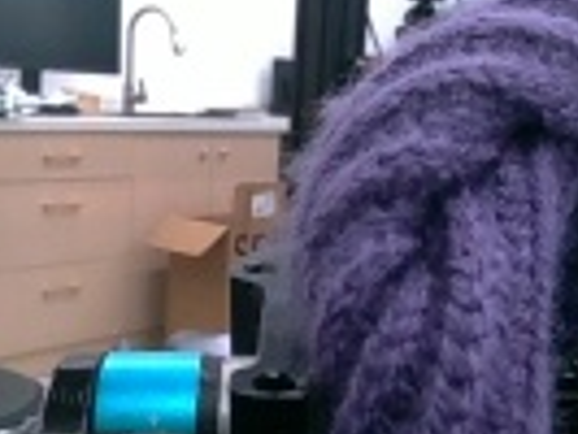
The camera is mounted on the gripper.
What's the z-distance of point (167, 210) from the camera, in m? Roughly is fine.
Close to 3.4 m.
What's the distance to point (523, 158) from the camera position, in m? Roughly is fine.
Roughly 0.1 m.
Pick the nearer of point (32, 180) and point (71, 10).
Closer: point (32, 180)
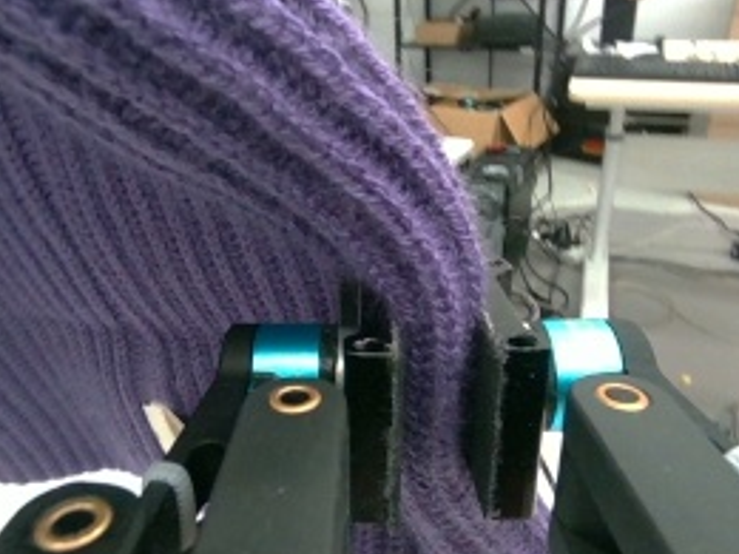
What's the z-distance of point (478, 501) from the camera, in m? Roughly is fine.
Close to 0.1 m.
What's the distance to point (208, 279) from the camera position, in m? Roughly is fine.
Roughly 0.1 m.
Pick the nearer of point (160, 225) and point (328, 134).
Closer: point (328, 134)
